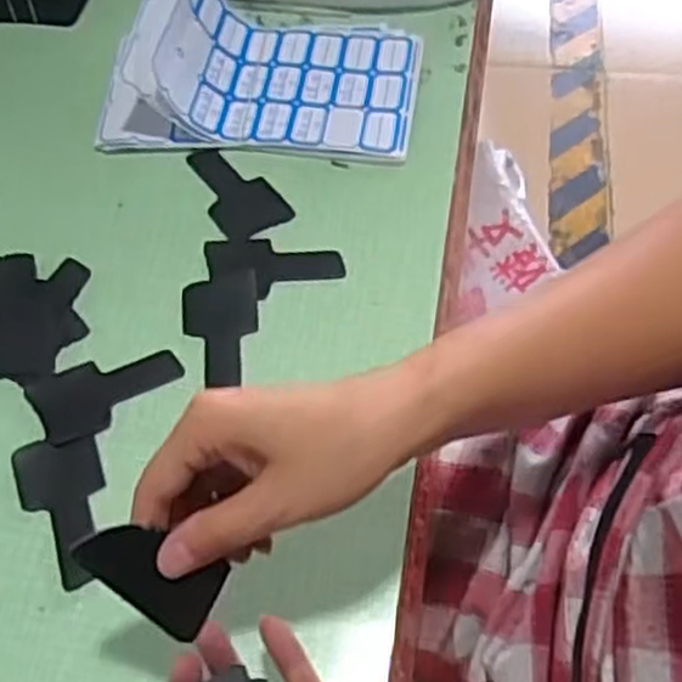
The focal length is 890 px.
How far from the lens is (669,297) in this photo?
15.47 inches

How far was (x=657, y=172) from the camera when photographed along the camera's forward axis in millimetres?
1510

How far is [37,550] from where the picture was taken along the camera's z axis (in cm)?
46.0

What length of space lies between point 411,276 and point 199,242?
13.5 centimetres

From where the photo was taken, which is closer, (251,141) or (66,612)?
(66,612)

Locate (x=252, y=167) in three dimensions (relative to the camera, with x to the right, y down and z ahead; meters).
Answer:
(-0.060, -0.118, 0.588)

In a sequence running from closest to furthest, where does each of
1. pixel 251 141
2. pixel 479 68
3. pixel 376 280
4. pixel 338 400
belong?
pixel 338 400 → pixel 376 280 → pixel 251 141 → pixel 479 68

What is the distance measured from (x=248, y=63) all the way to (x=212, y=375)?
24.6 cm

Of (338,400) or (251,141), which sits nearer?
(338,400)

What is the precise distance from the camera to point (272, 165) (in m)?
0.587

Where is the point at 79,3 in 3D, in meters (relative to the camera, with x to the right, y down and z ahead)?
(-0.199, -0.257, 0.651)

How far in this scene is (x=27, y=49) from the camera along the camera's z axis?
0.671 metres

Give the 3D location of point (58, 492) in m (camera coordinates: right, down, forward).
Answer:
(-0.151, 0.080, 0.476)

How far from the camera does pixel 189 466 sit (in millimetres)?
366

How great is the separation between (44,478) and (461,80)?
0.391 meters

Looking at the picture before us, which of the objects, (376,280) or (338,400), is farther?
(376,280)

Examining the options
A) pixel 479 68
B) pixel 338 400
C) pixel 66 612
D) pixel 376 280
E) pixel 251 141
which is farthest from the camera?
pixel 479 68

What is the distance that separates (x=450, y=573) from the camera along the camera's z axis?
0.504 metres

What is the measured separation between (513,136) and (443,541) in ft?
3.917

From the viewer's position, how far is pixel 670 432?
0.437 m

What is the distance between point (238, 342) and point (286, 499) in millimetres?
181

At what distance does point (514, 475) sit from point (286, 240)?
0.645 ft

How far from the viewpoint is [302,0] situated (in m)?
0.668
